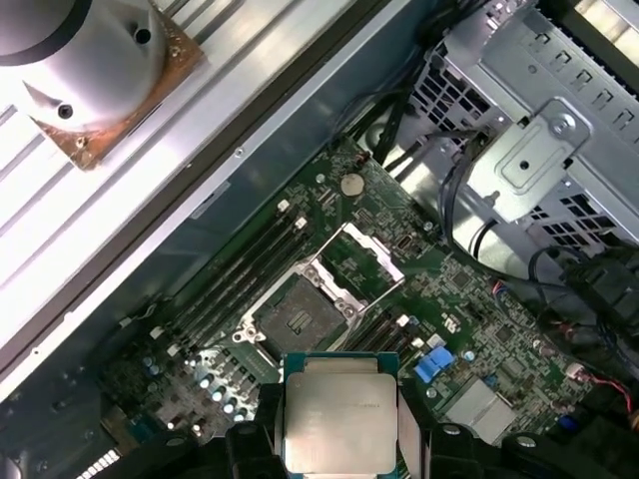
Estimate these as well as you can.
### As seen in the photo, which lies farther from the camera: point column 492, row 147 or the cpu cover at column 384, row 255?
The cpu cover at column 384, row 255

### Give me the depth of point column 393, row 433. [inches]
Approx. 5.9 in

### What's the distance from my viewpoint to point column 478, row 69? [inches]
Approx. 10.4 in

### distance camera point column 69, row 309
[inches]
Approx. 7.4 in

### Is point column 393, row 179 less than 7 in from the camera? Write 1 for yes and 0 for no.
0

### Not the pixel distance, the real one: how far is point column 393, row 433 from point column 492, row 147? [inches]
Approx. 7.7 in

